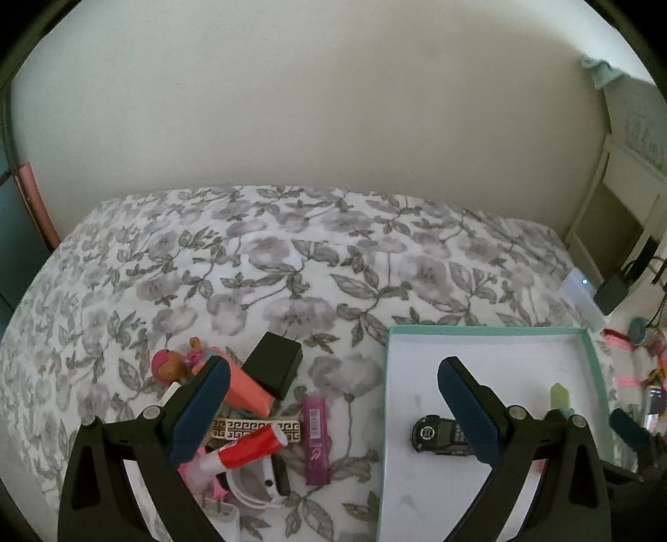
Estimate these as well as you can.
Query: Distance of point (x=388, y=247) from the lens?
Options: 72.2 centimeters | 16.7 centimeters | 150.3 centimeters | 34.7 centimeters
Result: 34.7 centimeters
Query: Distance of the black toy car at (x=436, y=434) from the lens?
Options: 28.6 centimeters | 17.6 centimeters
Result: 17.6 centimeters
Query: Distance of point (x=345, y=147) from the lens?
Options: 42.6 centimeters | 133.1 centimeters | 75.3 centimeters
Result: 42.6 centimeters
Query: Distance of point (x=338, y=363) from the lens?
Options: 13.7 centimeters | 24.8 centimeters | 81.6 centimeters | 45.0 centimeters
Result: 24.8 centimeters
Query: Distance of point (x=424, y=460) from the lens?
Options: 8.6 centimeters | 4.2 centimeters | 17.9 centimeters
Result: 17.9 centimeters
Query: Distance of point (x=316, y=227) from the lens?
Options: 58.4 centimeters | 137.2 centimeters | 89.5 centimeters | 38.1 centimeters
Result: 38.1 centimeters
